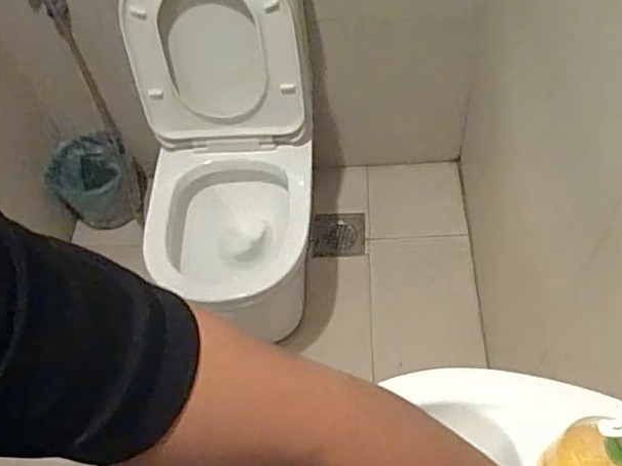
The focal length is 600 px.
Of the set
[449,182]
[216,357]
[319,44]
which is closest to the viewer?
[216,357]

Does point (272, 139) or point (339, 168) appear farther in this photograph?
point (339, 168)

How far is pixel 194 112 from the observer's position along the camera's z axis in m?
1.450

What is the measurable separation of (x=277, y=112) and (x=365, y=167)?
64.8 centimetres

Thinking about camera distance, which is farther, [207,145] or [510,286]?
[510,286]

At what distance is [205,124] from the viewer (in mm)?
1465

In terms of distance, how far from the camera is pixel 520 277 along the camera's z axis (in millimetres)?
1654

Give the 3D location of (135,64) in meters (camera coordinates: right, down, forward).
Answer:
(-0.397, -0.383, 1.390)

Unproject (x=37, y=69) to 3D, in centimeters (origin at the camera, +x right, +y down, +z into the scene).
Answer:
(-76.2, -45.8, 172.6)

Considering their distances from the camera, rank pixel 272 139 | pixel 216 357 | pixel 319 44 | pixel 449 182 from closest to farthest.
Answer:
pixel 216 357, pixel 272 139, pixel 319 44, pixel 449 182

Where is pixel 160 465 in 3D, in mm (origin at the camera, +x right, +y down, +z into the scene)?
(-71, 110, 289)

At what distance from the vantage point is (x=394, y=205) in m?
1.935

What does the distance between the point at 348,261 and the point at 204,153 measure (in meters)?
0.586

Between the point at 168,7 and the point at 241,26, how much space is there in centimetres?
15.8

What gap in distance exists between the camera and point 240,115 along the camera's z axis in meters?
1.444

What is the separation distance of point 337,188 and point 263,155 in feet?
1.919

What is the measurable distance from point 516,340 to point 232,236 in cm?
80.5

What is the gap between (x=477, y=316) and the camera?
67.22 inches

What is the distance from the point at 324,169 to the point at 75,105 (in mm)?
788

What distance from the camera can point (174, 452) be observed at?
0.283 metres

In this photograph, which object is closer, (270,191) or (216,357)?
(216,357)

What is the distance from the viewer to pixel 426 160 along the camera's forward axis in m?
1.971

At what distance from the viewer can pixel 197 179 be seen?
1545 mm
